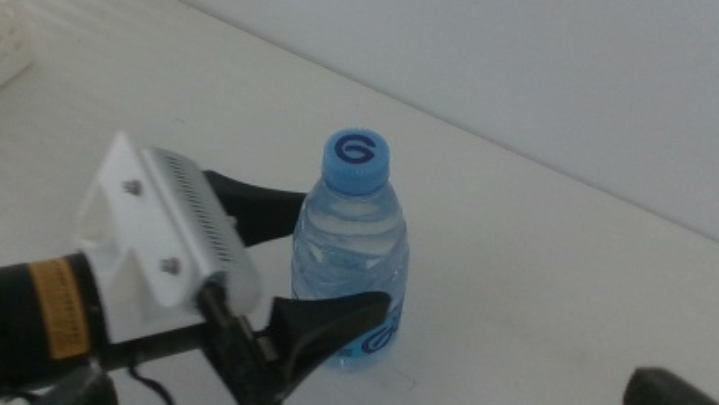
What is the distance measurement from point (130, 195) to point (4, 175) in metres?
0.295

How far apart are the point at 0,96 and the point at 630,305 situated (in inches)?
19.15

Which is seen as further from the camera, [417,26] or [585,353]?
[417,26]

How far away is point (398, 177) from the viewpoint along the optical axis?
1.982 ft

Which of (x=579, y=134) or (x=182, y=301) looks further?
(x=579, y=134)

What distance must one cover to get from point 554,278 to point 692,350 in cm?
9.4

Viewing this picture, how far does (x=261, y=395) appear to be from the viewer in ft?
1.139

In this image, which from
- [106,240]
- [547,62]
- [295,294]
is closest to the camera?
[106,240]

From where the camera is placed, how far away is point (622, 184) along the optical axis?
23.58 inches

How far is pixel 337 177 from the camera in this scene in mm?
374

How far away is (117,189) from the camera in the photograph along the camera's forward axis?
1.076 ft

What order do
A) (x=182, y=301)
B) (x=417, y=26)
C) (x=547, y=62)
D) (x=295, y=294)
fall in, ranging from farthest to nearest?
(x=417, y=26) > (x=547, y=62) > (x=295, y=294) > (x=182, y=301)

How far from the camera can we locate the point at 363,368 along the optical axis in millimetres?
492

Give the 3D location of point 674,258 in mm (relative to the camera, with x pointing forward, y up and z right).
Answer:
(576, -39, 217)

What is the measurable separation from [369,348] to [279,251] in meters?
0.114

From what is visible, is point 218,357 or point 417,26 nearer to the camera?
point 218,357

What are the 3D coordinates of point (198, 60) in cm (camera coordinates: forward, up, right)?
(67.3, 11.8, -13.4)

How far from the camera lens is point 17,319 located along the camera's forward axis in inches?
12.47

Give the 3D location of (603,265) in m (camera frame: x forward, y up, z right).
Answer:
(0.565, -0.043, 0.166)

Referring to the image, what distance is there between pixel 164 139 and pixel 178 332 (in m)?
0.286

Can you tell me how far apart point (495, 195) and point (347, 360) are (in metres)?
0.187

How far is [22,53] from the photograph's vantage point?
0.634 m

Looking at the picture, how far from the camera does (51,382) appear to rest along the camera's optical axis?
1.084 feet
